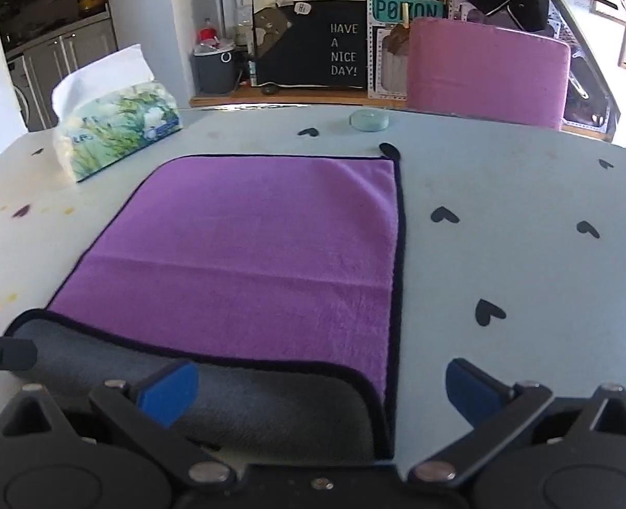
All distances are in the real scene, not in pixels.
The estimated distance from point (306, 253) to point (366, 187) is 10.3 centimetres.
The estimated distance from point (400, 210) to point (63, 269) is 33.2 centimetres.
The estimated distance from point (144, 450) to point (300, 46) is 208.5 centimetres.
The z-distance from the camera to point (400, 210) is 34.5 centimetres.
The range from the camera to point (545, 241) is 31.2 centimetres.
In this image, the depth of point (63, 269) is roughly 32.1 centimetres.
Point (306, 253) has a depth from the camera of 31.1 centimetres.
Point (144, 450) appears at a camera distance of 6.0 centimetres.
